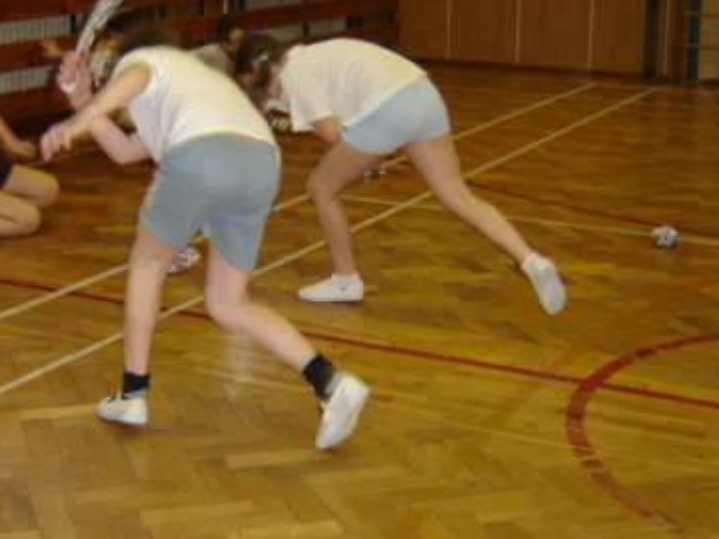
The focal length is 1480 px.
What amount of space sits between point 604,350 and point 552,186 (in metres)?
3.04

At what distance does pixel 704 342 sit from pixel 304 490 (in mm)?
1901

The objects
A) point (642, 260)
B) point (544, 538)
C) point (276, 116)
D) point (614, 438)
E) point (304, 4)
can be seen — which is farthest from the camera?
point (304, 4)

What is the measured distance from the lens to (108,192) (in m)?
7.59

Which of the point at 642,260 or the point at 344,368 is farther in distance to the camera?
the point at 642,260

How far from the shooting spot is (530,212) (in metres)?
7.30

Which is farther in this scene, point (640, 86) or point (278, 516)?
point (640, 86)

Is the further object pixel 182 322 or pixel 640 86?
pixel 640 86

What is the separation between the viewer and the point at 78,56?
12.7 ft

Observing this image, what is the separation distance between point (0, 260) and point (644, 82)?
308 inches

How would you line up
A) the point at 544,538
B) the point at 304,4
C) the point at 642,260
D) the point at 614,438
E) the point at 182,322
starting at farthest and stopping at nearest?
the point at 304,4, the point at 642,260, the point at 182,322, the point at 614,438, the point at 544,538

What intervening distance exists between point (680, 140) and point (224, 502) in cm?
650

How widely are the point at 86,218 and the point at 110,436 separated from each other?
2939 millimetres

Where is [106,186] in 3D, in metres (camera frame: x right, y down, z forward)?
(-1.33, -0.44, 7.77)

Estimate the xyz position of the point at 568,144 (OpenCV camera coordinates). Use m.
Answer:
(1.30, -0.78, 9.35)

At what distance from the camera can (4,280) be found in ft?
19.0

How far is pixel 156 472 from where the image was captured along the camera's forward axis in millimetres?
3896

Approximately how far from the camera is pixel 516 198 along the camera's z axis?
762 centimetres

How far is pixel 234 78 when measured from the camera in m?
4.63

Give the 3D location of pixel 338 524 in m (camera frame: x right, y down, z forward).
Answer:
(-0.05, 0.62, 3.60)

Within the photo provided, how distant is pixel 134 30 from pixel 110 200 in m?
3.50

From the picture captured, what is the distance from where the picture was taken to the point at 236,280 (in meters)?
3.95

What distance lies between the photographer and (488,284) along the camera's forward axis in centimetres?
588
